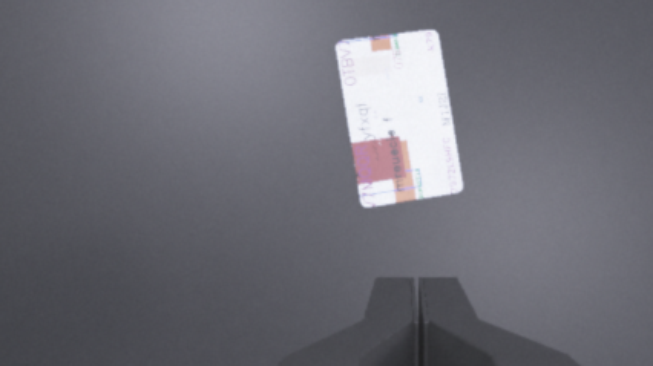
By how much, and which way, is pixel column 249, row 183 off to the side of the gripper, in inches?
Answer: left by 3.0
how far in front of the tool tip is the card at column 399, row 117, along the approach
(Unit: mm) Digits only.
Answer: 191
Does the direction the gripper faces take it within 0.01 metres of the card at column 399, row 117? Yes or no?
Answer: No
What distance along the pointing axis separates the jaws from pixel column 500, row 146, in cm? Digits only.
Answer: 19.7
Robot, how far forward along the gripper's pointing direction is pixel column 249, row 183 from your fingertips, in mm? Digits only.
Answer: 170
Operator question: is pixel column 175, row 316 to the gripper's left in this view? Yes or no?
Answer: Yes
